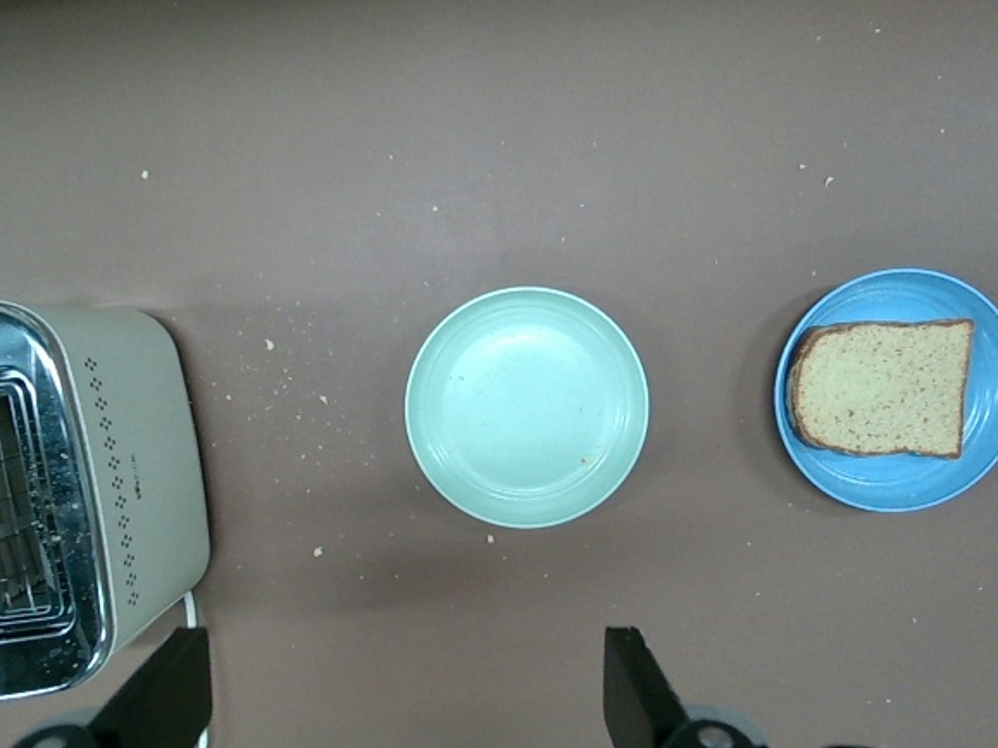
Does the width of the slice exceed 90 mm? (yes/no)

Yes.

In the frame, is the slice to the right or to the left of the toaster?

right

Pretend the robot grabs the blue plate at (885, 483) and brings it to the toaster. Does the gripper carry it left or right in the frame?

left

